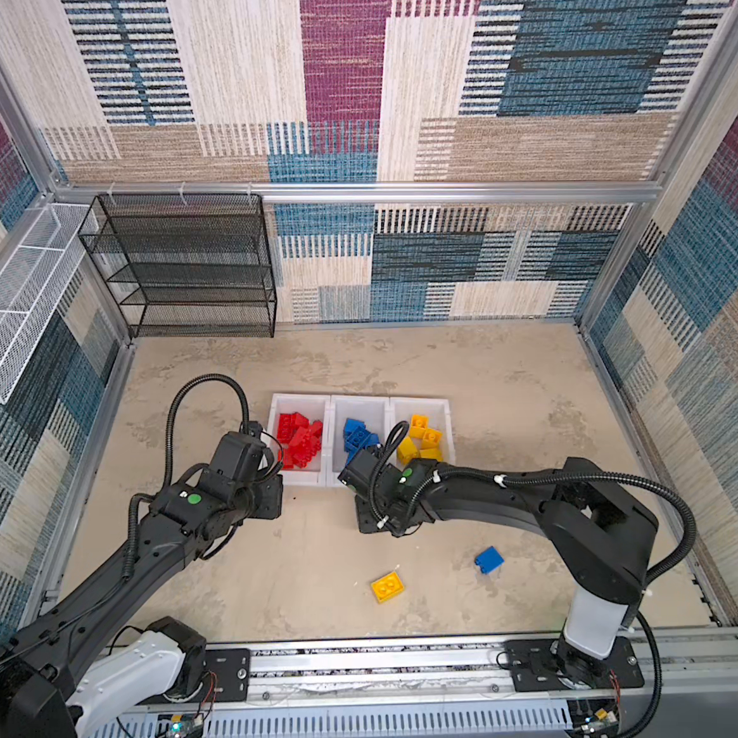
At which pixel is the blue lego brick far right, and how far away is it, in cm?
(489, 559), 85.2 cm
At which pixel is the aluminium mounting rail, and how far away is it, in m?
(411, 690), 0.739 m
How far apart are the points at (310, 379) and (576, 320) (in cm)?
71.7
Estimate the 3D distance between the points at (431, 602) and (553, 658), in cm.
20.0
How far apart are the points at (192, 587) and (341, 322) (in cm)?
71.3
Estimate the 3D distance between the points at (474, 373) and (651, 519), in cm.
64.7
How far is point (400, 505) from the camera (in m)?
0.644
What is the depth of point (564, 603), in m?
0.817
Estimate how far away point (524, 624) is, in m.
0.797
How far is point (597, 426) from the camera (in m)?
1.035
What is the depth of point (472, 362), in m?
1.167
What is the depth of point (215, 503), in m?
0.576
